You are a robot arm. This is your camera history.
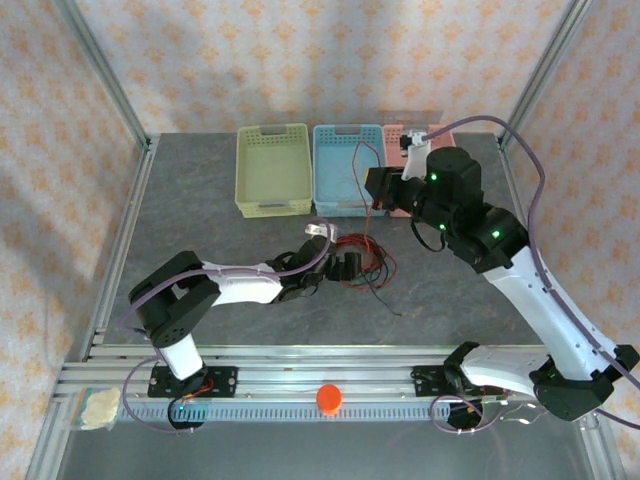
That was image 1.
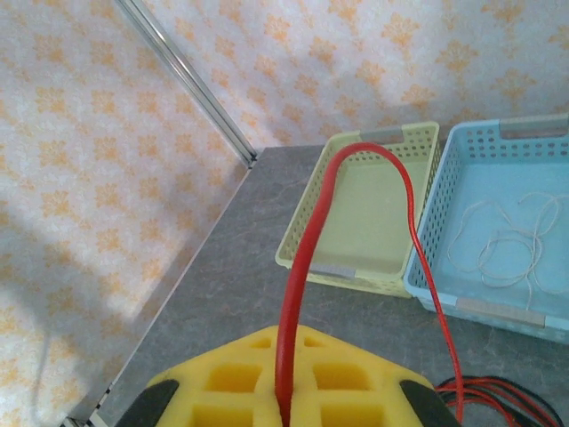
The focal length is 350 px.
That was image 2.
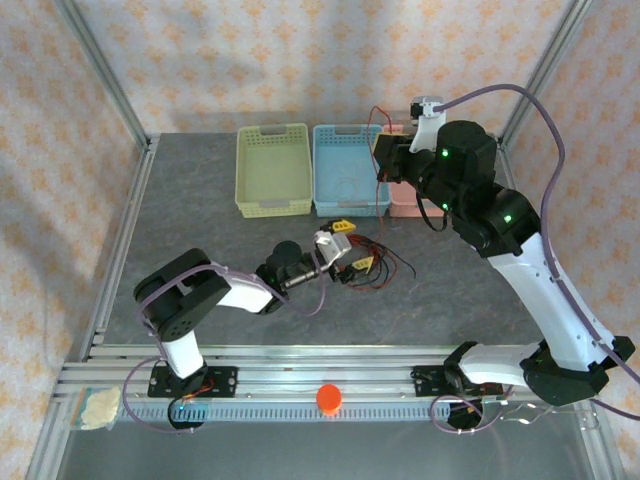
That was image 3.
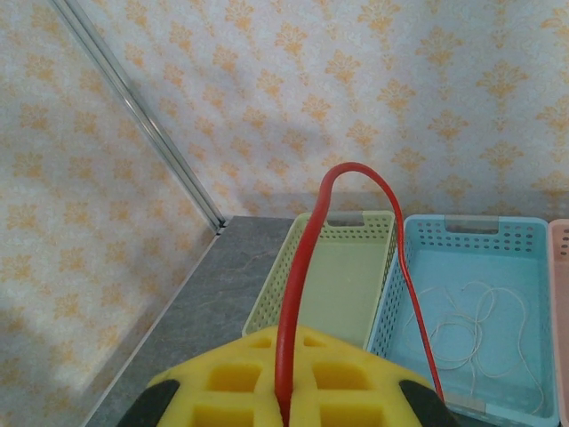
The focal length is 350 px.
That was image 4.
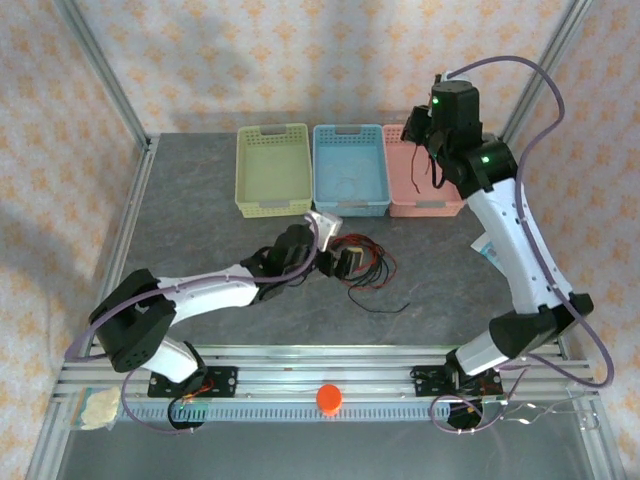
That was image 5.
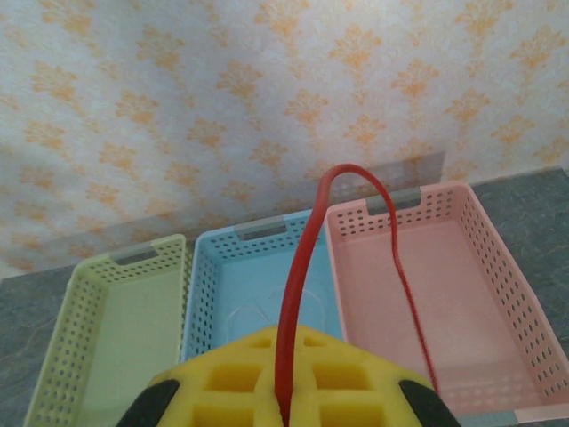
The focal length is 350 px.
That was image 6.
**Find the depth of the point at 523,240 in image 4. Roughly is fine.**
54 cm

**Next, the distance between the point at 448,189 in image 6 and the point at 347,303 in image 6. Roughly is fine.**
22 cm

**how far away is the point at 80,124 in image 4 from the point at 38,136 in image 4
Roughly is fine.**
8 cm

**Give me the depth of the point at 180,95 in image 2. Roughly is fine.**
83 cm

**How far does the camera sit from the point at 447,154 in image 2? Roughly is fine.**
52 cm

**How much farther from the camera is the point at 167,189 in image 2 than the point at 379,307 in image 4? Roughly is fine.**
31 cm

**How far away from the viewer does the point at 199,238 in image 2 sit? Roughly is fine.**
90 cm

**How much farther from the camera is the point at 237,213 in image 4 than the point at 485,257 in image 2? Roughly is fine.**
51 cm

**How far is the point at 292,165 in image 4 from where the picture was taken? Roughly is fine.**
75 cm

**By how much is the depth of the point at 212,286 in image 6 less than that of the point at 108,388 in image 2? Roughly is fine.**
17 cm

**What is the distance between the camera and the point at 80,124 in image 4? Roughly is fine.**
71 cm

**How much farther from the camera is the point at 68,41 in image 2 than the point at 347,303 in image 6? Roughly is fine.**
13 cm

